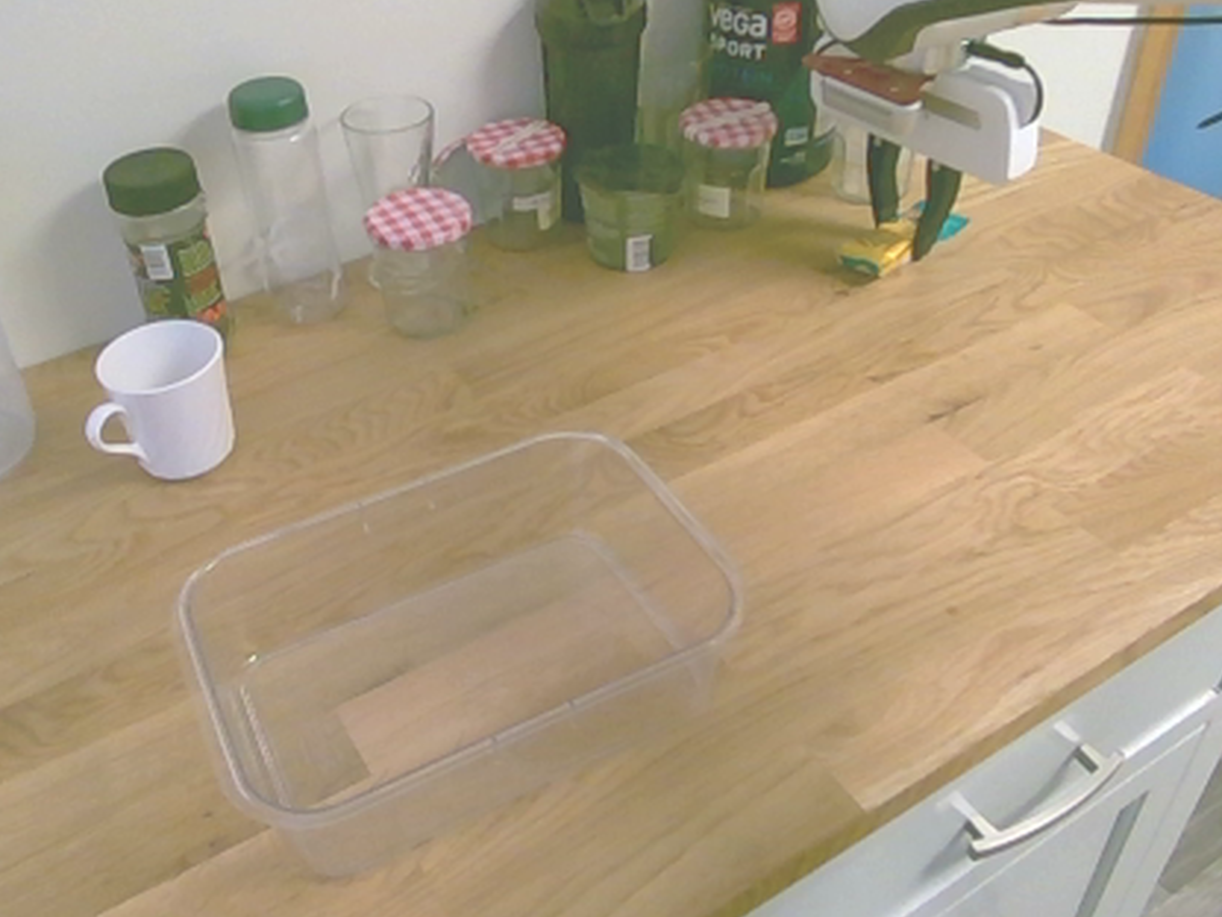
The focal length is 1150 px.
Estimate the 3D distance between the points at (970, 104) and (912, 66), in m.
0.051
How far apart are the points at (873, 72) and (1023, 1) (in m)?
0.317
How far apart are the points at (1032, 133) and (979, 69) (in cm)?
6.0
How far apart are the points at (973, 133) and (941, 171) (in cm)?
5.5
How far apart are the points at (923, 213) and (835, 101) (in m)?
0.118
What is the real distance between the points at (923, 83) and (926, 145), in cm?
5.2
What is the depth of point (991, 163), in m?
0.846
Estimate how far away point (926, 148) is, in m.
0.893
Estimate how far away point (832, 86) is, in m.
0.950
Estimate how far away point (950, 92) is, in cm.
85.0
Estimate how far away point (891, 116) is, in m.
0.909
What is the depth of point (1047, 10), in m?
0.727
